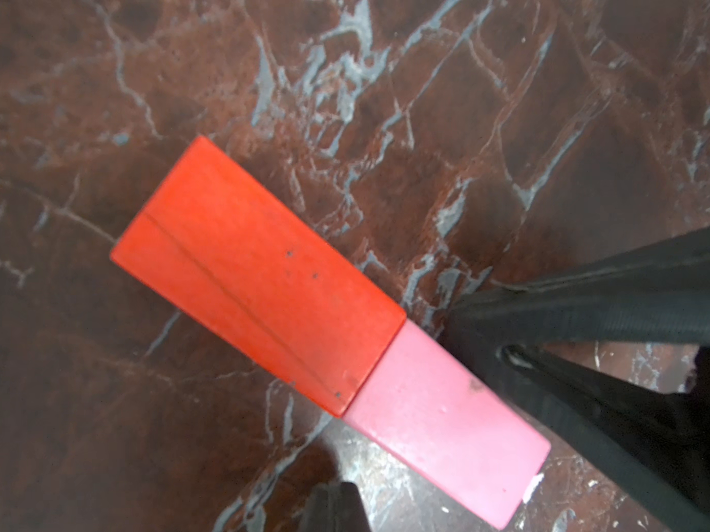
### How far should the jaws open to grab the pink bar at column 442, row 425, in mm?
Around 28 millimeters

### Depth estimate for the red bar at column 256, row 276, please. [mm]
Around 75 millimeters

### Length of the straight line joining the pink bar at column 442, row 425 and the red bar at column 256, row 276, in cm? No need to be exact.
Around 6 centimeters

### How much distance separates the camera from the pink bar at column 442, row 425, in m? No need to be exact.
Around 0.09 meters

